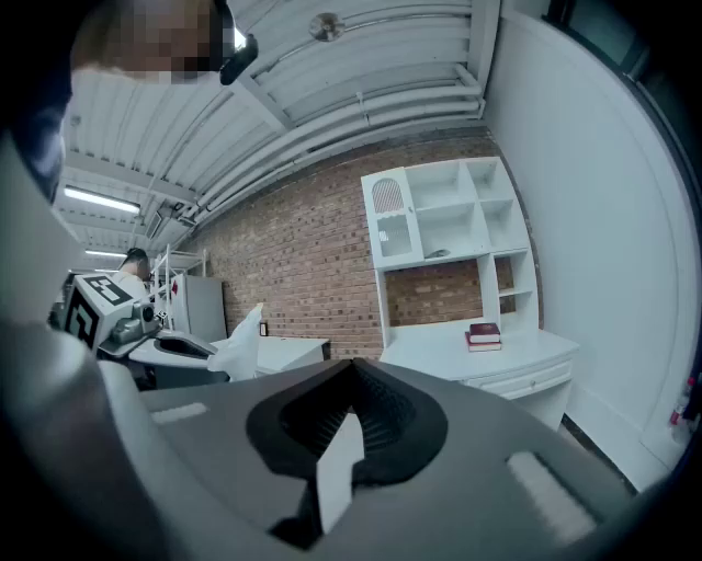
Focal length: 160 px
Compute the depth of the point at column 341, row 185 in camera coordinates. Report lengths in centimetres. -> 144.8 centimetres from the camera.
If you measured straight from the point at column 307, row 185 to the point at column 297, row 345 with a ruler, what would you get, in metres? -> Around 1.571 metres.
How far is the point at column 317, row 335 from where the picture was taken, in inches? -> Depth: 57.9 inches.
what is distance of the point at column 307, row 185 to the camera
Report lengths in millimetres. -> Approximately 1583 millimetres.
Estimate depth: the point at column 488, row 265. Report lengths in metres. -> I'd say 0.836 metres.
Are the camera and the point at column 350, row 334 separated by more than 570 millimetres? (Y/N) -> Y.
